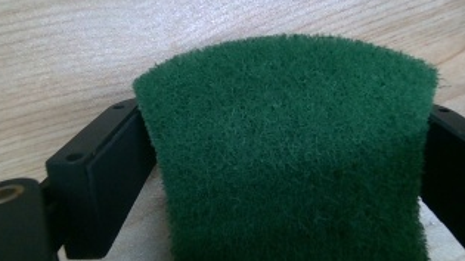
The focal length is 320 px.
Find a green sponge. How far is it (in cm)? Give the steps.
Position in the image: (285, 115)
Edges: (157, 154), (421, 154)
Size in the image = 421 - 157 = 264 px
Real size ≈ 5.5 cm
Depth = focal length × real size / size in the image = 320 × 5.5 / 264 = 6.7 cm
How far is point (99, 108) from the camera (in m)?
0.104
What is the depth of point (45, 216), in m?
0.055
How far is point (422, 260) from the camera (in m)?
0.065
